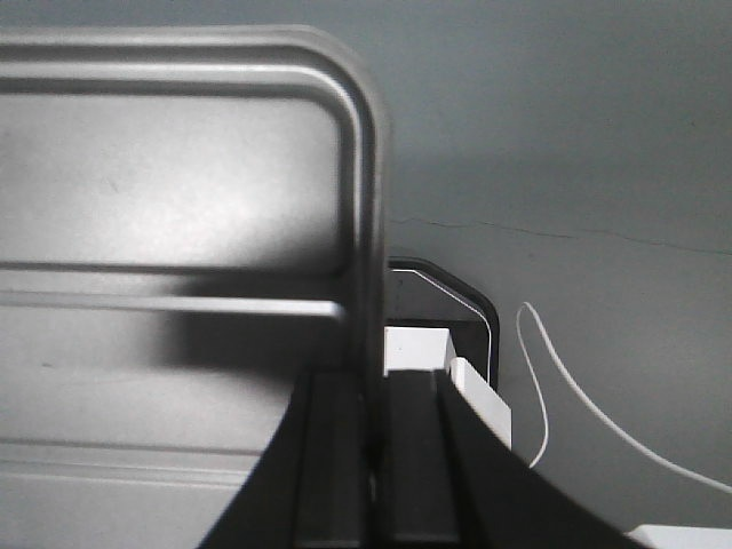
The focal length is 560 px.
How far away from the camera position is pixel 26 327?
144mm

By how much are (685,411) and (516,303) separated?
37.0 cm

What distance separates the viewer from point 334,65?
0.115 metres

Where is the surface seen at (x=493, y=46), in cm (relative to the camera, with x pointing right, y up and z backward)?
(21.2, 34.0, -92.5)

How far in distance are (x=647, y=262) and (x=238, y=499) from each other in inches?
38.07

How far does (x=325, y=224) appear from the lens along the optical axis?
129mm

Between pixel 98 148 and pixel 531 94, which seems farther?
pixel 531 94

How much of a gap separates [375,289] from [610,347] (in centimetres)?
92.7

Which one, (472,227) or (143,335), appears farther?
(472,227)

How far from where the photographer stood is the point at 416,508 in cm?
8.2

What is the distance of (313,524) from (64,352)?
9.9 cm

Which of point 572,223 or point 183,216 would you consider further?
point 572,223

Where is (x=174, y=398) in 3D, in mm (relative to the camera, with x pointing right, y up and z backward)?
(-48, -37, -144)

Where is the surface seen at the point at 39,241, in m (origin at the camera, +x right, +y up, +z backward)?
(-0.079, 0.003, -0.139)

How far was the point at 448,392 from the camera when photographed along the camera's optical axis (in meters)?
0.106

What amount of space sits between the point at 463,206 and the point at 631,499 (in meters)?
0.645

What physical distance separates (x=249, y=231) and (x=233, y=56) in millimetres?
38

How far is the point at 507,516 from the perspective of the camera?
0.234ft

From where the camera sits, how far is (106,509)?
16.4 cm

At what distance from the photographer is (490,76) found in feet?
3.074

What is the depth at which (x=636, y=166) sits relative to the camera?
88.9 cm
